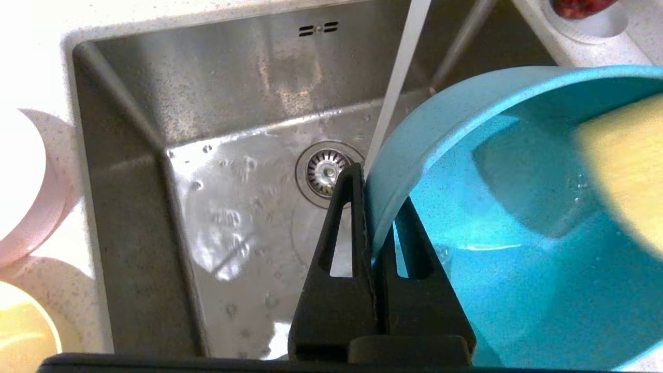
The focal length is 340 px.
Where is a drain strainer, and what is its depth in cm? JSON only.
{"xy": [328, 156], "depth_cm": 52.8}
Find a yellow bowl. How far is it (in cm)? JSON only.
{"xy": [28, 332], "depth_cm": 22.2}
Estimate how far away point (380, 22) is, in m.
0.423
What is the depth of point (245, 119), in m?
0.497
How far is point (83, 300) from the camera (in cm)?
22.8
